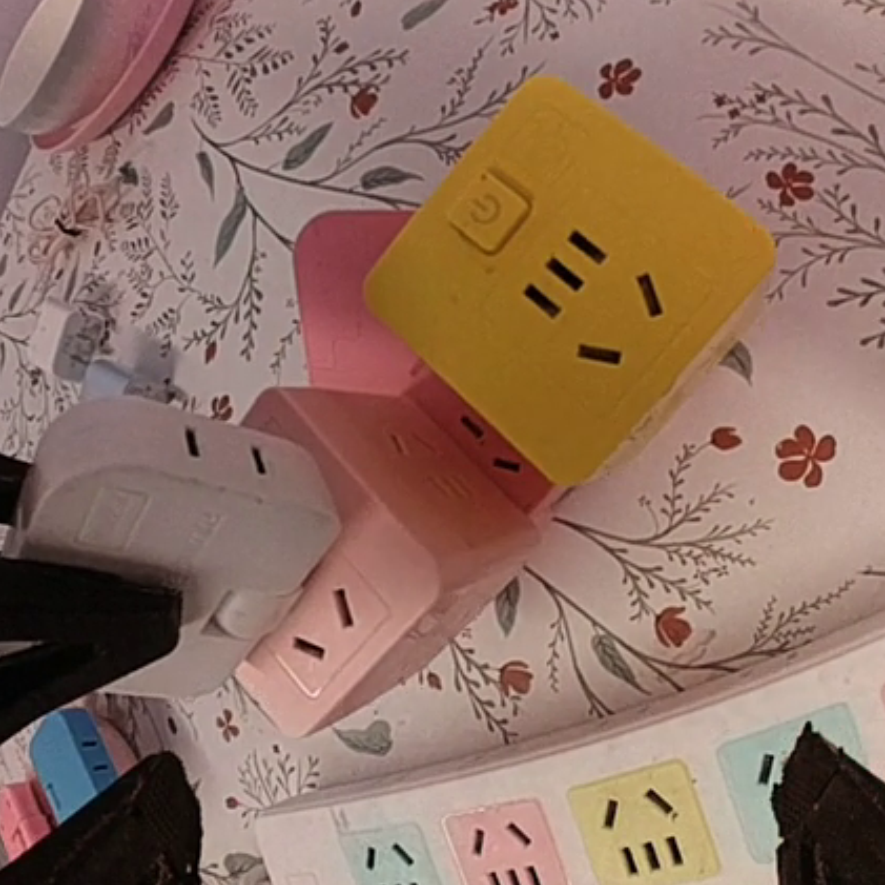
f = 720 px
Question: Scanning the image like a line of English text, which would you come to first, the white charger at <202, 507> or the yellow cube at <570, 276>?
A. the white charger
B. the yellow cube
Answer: A. the white charger

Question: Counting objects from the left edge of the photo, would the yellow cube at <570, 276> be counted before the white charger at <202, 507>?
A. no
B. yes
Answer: A. no

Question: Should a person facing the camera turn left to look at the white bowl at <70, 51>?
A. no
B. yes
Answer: A. no

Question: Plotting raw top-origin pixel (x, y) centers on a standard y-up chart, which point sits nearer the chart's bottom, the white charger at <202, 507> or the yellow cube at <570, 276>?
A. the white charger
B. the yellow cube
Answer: B. the yellow cube

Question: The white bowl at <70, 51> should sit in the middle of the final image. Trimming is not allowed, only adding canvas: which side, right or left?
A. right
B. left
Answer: B. left

